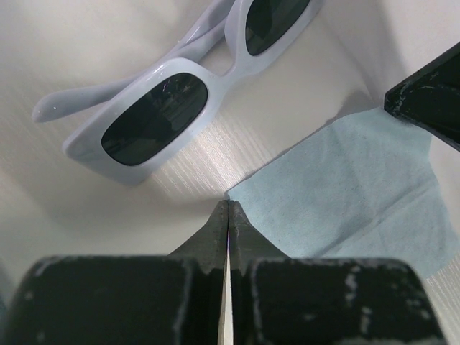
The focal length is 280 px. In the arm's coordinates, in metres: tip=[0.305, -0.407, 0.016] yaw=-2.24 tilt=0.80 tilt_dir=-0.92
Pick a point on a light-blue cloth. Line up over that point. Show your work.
Light-blue cloth: at (353, 192)
Where the gripper would land: (228, 207)
Offset right in the picture ≈ 0.078 m
Offset up in the picture ≈ 0.004 m
Picture right, in the arm's axes = (cos(yaw), sin(yaw)) = (cos(-2.24), sin(-2.24)) = (-0.620, -0.784)
Picture up, in the arm's axes = (-sin(yaw), cos(yaw)) = (0.784, -0.620)
Move = offset right * picture right + offset up * picture up = 0.078 * (-0.620, -0.784) + 0.004 * (0.784, -0.620) = (-0.045, -0.064) m
Goal = tip + move = (0.305, -0.407) + (-0.045, -0.064) = (0.260, -0.471) m
Distance to move = sqrt((-0.045)^2 + (-0.064)^2) = 0.078 m
Lined up already (within 0.02 m)? 0.078 >= 0.02, so no
